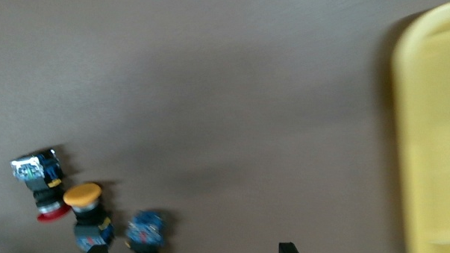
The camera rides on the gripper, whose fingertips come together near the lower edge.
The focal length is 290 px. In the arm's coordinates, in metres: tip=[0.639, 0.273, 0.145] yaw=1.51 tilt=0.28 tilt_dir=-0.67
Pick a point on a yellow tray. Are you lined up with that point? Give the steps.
Yellow tray: pixel (421, 60)
Where the gripper would land: (223, 153)
Error right in the image ~ 0.171 m
Error up in the image ~ 0.094 m
Image right, in the arm's axes = (cos(yaw), sin(yaw)) = (cos(1.51), sin(1.51)) = (0.061, 0.998)
Image up, in the arm's axes = (-sin(yaw), cos(yaw)) = (-0.998, 0.061)
Move = error right * image right + error up * image up = 0.171 * (0.061, 0.998) + 0.094 * (-0.998, 0.061) = (-0.083, 0.176) m
New position = tip + move = (0.639, 0.273) + (-0.083, 0.176) = (0.556, 0.449) m
Distance to move = sqrt((-0.083)**2 + 0.176**2) = 0.195 m
Lined up (within 0.02 m)? 0.195 >= 0.02, so no
